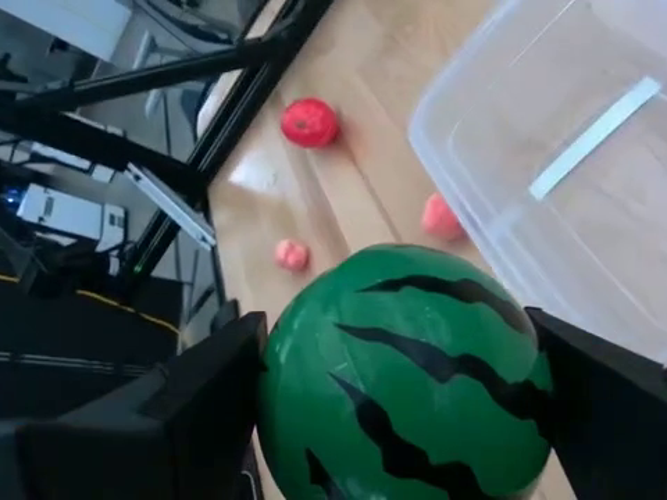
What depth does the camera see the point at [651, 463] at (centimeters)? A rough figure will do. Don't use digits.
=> Six centimetres
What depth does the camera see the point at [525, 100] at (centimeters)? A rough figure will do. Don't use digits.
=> Twenty-nine centimetres
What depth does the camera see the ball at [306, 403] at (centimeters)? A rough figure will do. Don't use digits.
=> Seven centimetres
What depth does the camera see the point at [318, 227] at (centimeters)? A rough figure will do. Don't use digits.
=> Forty-two centimetres
